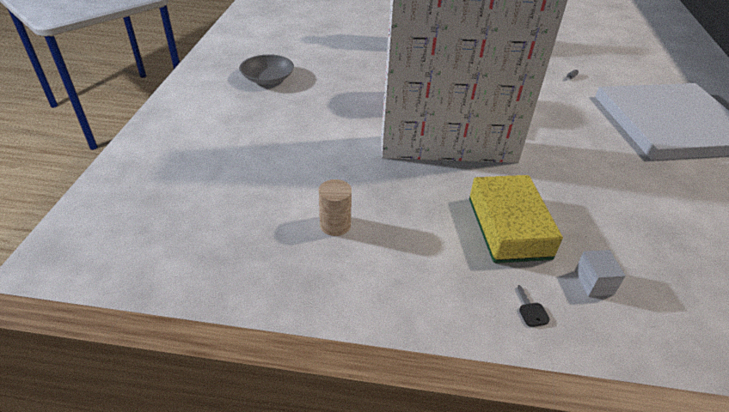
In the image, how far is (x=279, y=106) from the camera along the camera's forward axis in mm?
796

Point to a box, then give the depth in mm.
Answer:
[670, 119], 768 mm

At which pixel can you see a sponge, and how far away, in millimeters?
[514,219], 569 millimeters

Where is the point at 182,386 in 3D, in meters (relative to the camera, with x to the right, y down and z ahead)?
(-0.098, 0.098, 0.275)

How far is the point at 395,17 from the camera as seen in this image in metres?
0.57

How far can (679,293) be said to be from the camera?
546 millimetres

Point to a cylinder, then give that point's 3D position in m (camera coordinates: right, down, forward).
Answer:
(335, 207), at (-0.032, 0.001, 0.561)

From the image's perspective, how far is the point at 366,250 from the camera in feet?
1.89

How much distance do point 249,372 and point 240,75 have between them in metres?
0.70

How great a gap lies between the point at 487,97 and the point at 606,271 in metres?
0.25

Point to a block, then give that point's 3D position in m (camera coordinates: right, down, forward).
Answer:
[599,273], at (0.241, 0.069, 0.521)

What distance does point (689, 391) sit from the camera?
9.70 inches

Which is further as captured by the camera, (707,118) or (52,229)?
(707,118)

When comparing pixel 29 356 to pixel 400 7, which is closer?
pixel 29 356

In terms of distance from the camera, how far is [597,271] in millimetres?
523

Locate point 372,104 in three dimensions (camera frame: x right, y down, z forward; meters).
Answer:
(0.013, -0.162, 0.809)

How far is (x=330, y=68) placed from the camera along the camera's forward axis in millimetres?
893

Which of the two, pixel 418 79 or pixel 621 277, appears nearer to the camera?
pixel 621 277

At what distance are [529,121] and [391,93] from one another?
186 mm

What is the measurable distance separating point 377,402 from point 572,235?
1.409ft

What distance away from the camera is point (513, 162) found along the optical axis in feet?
2.32
